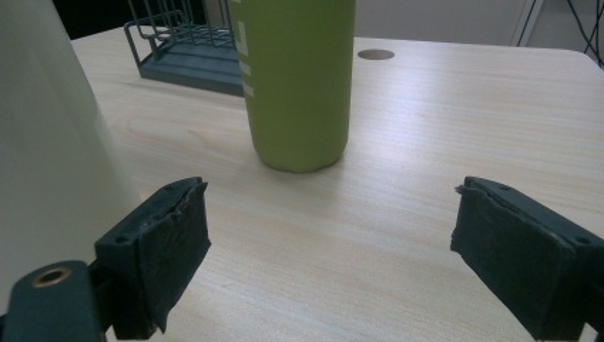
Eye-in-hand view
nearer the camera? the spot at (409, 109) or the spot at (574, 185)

The spot at (574, 185)

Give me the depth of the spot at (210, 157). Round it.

Approx. 9 in

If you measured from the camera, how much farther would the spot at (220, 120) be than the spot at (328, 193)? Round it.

Approx. 3 in

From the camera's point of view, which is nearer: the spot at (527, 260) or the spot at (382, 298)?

The spot at (527, 260)

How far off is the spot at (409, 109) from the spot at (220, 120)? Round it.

Approx. 7 in

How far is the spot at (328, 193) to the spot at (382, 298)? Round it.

Approx. 3 in

